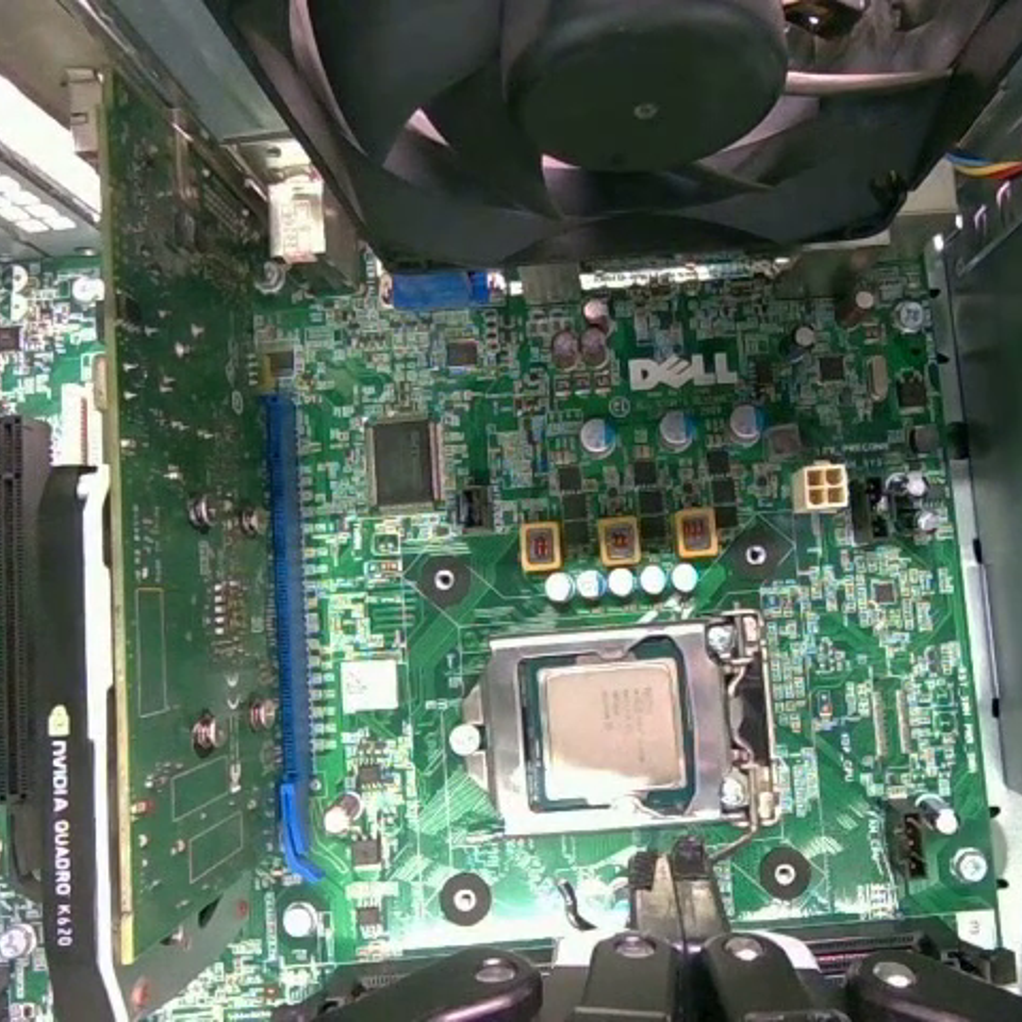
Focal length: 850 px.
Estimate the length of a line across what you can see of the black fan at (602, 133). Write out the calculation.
Physical span ≈ 9.4 cm
Edges: (299, 133), (961, 133)
Span in pixels = 961 - 299 = 662 px
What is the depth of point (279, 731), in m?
0.187
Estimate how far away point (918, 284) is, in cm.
20.9
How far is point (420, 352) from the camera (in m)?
0.207
